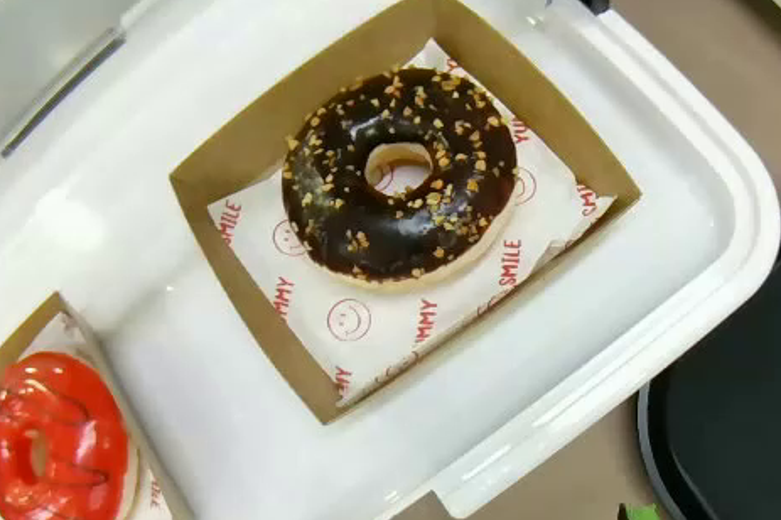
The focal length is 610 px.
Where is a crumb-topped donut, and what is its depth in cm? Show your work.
Location: (373, 238)
Opposite edges: (289, 214), (513, 144)
Span in the image = sqrt((513 - 289)**2 + (214 - 144)**2) = 235 px
True span ~ 8.8 cm
Distance from the camera = focal length * true span / span in the image = 610 * 8.8 / 235 = 22.8 cm
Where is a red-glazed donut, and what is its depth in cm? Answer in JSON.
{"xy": [51, 409], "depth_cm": 23.2}
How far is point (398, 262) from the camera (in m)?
0.215
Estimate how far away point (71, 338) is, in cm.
25.8
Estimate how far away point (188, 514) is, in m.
0.239
